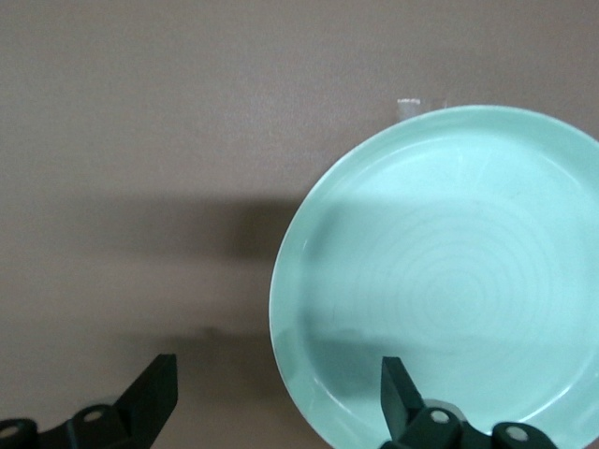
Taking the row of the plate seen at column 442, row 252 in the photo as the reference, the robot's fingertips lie below it.
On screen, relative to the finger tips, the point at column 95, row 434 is lower.
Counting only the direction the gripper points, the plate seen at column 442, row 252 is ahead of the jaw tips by 0.017 m.
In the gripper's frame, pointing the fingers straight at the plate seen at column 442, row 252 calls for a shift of 0.078 m to the right and 0.049 m up.
